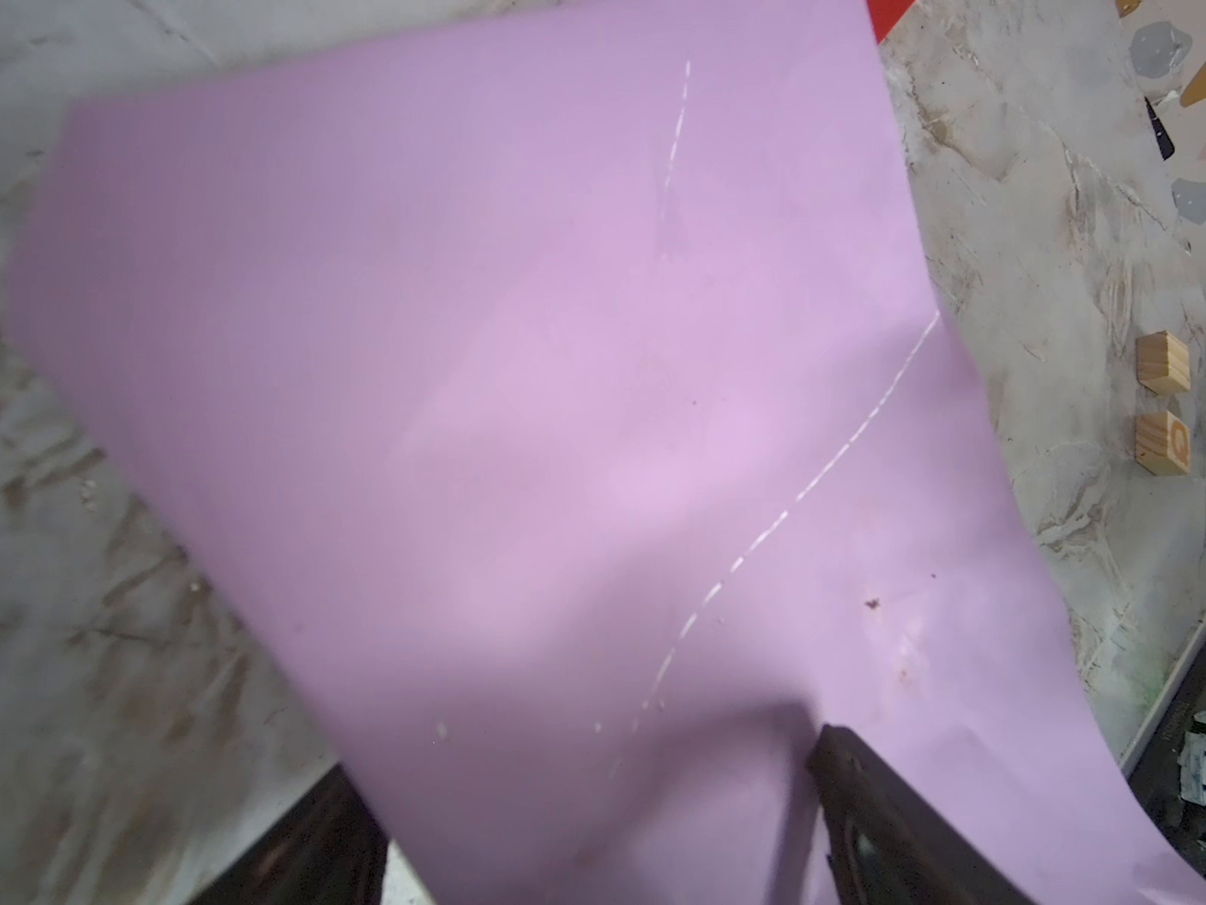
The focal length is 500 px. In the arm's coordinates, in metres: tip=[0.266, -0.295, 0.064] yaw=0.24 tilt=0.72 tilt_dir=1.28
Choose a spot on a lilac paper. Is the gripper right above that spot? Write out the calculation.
Lilac paper: pixel (478, 309)
Where the gripper would land: (520, 697)
Error right in the image ~ -0.028 m
Error up in the image ~ 0.071 m
Image right, in the arm's axes = (cos(yaw), sin(yaw)) = (cos(0.24), sin(0.24)) = (0.971, 0.238)
Image up, in the arm's axes = (-sin(yaw), cos(yaw)) = (-0.238, 0.971)
Move = error right * image right + error up * image up = -0.028 * (0.971, 0.238) + 0.071 * (-0.238, 0.971) = (-0.044, 0.062) m
New position = tip + move = (0.266, -0.295) + (-0.044, 0.062) = (0.222, -0.233) m
Length of the move = sqrt((-0.044)**2 + 0.062**2) = 0.076 m
Lined up (within 0.02 m)? 0.076 >= 0.02, so no
